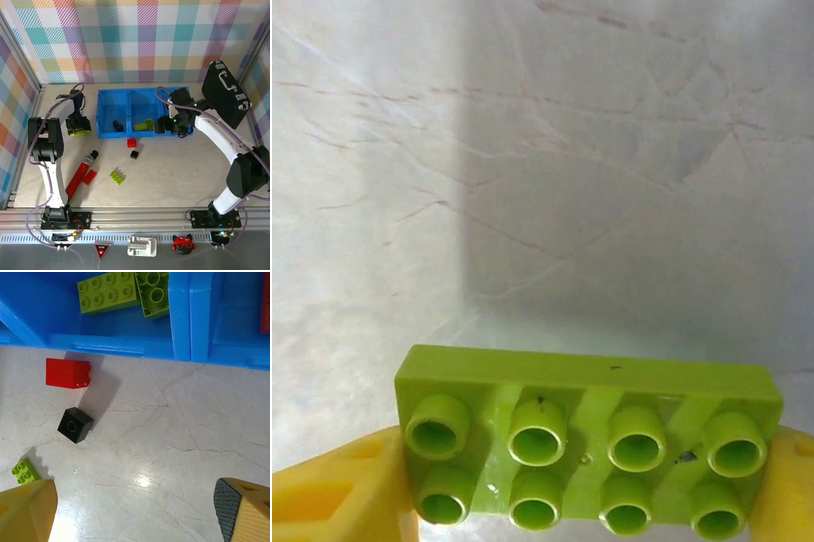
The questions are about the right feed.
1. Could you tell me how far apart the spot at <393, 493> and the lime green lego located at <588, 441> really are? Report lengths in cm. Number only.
3.2
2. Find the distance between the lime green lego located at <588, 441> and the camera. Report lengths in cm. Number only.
8.1
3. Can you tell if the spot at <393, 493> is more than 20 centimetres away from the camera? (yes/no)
No
